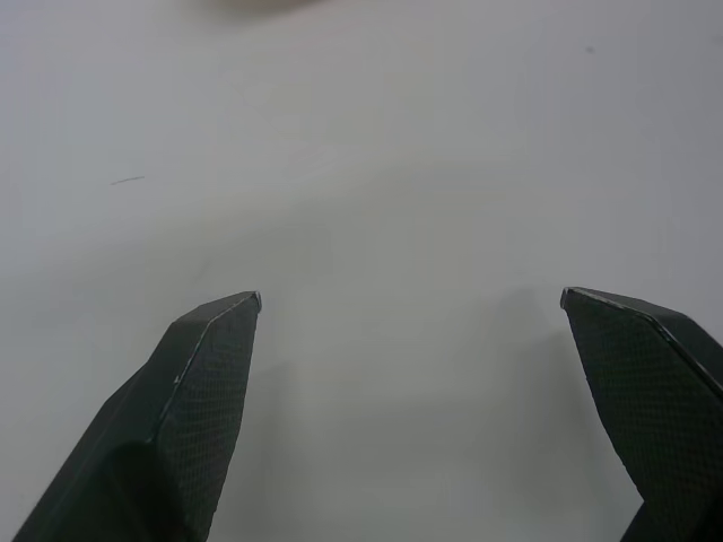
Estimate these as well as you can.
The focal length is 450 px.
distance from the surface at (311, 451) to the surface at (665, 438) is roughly 6.8 cm
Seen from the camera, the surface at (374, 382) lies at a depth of 10.5 cm.
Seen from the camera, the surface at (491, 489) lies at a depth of 8.9 cm.
